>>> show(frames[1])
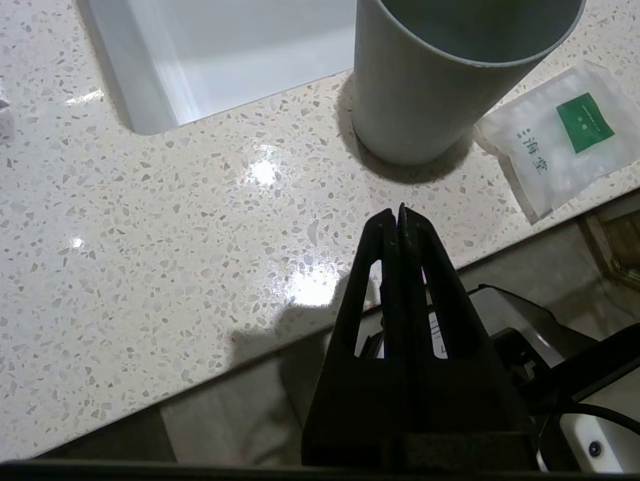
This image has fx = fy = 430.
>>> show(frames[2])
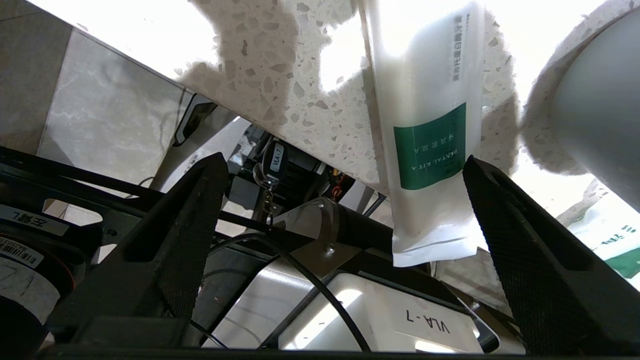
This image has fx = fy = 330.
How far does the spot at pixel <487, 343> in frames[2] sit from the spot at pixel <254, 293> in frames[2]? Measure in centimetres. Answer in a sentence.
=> The segment joining the spot at pixel <254, 293> in frames[2] and the spot at pixel <487, 343> in frames[2] has a length of 29.2 cm.
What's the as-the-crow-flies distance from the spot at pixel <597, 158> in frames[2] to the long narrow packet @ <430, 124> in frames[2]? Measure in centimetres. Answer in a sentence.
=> A straight line from the spot at pixel <597, 158> in frames[2] to the long narrow packet @ <430, 124> in frames[2] would be 5.6 cm long.
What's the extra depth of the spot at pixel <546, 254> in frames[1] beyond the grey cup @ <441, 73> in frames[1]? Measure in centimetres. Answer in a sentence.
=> The depth gap between the grey cup @ <441, 73> in frames[1] and the farther spot at pixel <546, 254> in frames[1] is 97.7 cm.
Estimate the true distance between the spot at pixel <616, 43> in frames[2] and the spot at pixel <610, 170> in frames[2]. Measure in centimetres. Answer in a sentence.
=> Between the spot at pixel <616, 43> in frames[2] and the spot at pixel <610, 170> in frames[2], the distance is 4.0 cm.
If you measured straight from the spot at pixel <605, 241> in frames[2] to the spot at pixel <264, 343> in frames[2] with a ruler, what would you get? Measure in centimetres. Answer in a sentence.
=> The direct distance between the spot at pixel <605, 241> in frames[2] and the spot at pixel <264, 343> in frames[2] works out to 28.4 cm.
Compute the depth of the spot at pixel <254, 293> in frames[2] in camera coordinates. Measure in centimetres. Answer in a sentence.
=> The depth of the spot at pixel <254, 293> in frames[2] is 26.8 cm.
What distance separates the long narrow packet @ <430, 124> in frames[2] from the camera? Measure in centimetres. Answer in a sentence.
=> The depth of the long narrow packet @ <430, 124> in frames[2] is 11.1 cm.
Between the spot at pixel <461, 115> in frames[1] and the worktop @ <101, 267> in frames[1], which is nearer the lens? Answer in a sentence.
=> In the depth comparison of the worktop @ <101, 267> in frames[1] and the spot at pixel <461, 115> in frames[1], the closer one is the spot at pixel <461, 115> in frames[1].
